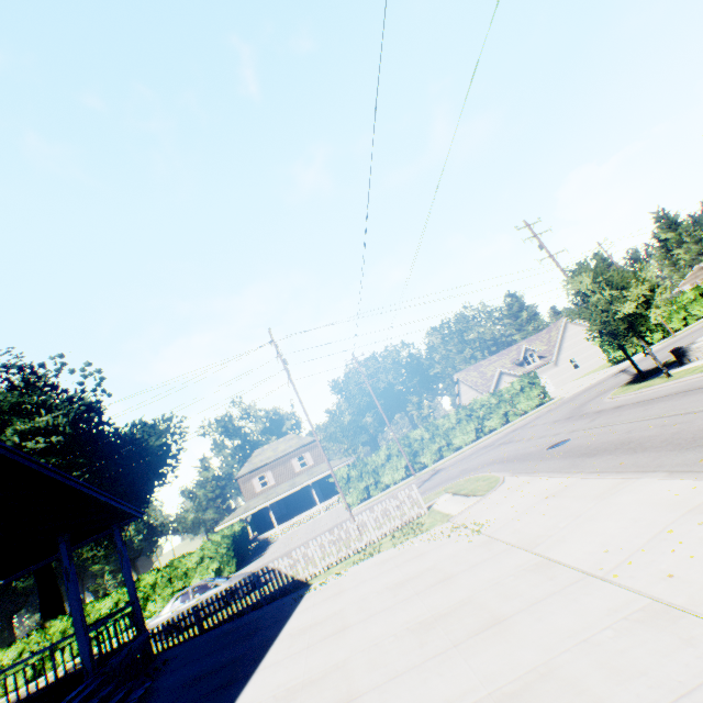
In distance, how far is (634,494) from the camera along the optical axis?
750 cm

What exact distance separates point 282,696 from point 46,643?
32358mm

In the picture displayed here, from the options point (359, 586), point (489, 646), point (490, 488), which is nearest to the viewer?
point (489, 646)

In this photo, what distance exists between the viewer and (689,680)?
3.36 meters

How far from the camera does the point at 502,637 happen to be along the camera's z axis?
5078 mm

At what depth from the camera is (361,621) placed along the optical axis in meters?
7.45

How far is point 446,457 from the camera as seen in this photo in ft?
103

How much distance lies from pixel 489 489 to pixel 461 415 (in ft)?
66.3

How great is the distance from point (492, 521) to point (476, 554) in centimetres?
211

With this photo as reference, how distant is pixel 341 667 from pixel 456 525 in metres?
6.73

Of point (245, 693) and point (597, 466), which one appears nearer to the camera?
point (245, 693)

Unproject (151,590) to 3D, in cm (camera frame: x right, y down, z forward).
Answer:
(-1553, 1851, 2723)

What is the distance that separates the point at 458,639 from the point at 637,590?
8.70ft

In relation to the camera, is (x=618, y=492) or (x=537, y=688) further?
(x=618, y=492)

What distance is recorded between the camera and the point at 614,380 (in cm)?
2616

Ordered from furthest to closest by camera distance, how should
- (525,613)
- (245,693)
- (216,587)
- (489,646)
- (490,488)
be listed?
1. (216,587)
2. (490,488)
3. (245,693)
4. (525,613)
5. (489,646)

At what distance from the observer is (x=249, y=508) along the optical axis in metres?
38.3

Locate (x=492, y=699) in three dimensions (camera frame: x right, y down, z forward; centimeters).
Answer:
(163, 402, 407)

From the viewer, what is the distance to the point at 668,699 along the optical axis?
3.26 metres

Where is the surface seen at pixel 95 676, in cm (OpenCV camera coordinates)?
(-617, 781, 846)

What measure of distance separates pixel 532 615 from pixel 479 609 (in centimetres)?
103

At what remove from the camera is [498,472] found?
53.1 feet
